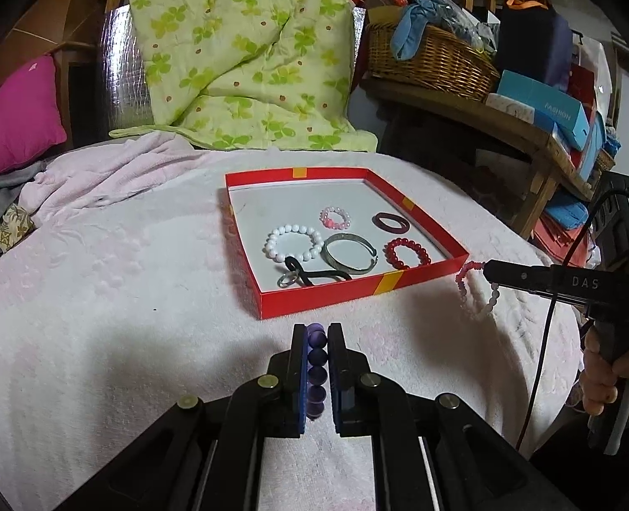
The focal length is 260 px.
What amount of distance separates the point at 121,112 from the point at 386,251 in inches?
40.04

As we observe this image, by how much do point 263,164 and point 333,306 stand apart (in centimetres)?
39.4

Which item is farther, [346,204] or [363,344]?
[346,204]

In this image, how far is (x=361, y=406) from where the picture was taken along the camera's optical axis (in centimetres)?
6.7

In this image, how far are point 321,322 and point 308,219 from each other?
158 mm

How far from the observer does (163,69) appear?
1.855 feet

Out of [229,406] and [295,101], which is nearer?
[229,406]

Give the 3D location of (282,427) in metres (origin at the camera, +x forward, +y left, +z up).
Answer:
(0.061, 0.009, -0.049)

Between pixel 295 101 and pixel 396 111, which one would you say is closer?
pixel 295 101

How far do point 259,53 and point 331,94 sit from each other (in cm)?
30.6

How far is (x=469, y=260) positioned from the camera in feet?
1.102

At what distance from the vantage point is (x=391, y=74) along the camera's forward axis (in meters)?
0.640

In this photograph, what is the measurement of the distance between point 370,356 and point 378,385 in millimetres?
132

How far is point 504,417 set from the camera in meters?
0.148

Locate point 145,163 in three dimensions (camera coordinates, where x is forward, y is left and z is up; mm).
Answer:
(405, 335, 187)

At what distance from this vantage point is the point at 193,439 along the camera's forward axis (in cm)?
4.8

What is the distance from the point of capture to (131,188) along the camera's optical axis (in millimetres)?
402

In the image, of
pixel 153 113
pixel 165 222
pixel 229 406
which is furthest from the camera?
pixel 153 113

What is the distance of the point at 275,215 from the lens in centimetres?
33.3

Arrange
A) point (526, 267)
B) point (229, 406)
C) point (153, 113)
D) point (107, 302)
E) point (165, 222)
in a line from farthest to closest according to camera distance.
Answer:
1. point (153, 113)
2. point (165, 222)
3. point (107, 302)
4. point (526, 267)
5. point (229, 406)

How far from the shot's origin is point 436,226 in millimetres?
336

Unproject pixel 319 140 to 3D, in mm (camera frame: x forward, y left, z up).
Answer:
(673, -16, 325)

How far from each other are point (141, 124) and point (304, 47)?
64.4 cm
